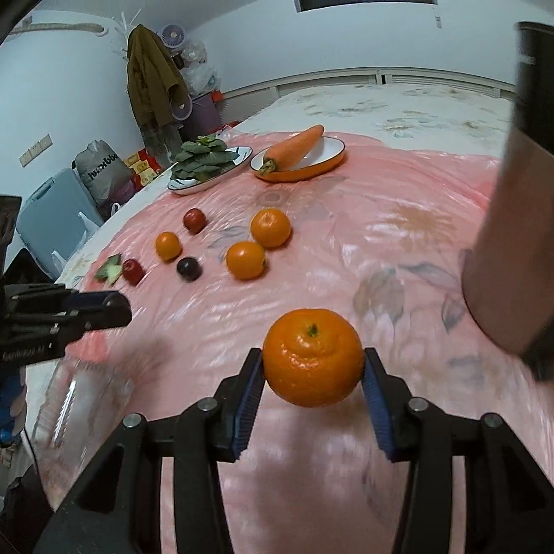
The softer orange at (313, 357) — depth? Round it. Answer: It's roughly 9 cm from the lens.
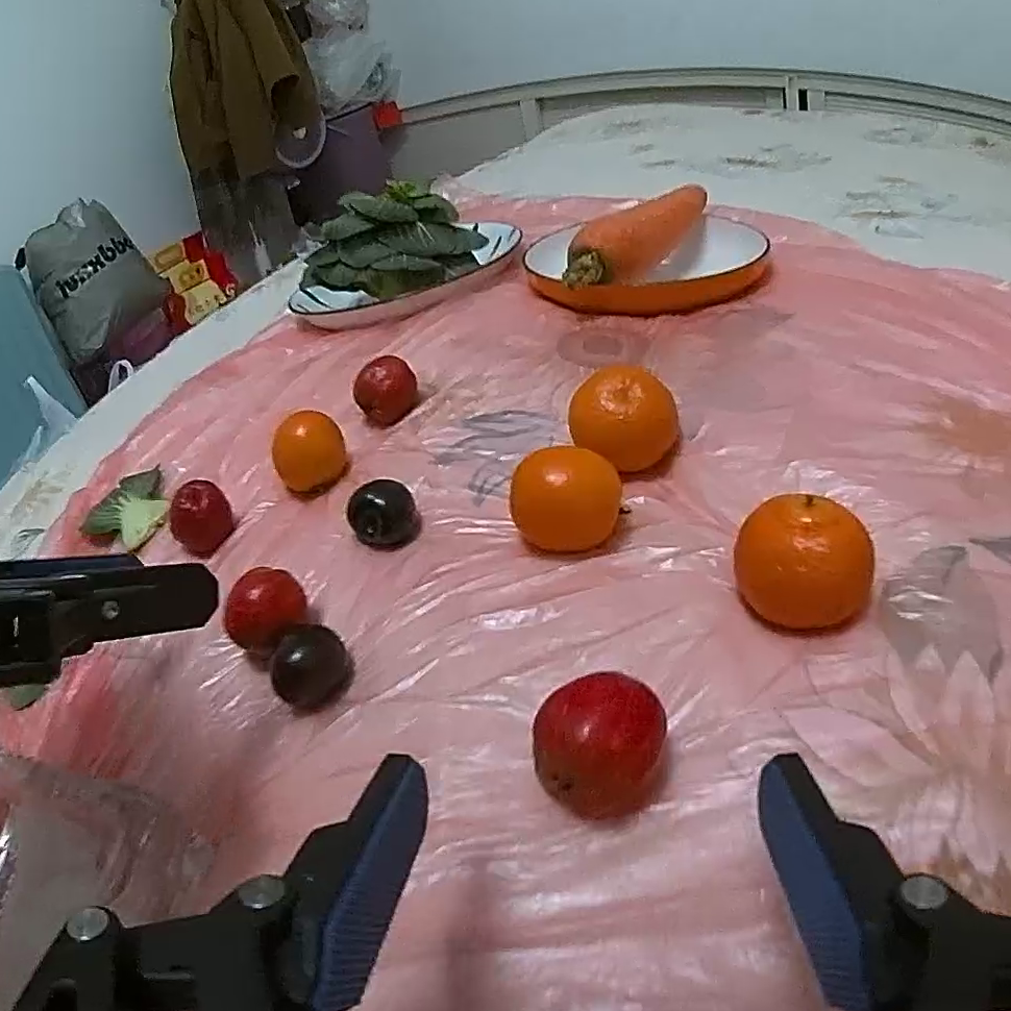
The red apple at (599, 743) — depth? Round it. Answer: It's roughly 15 cm from the lens.
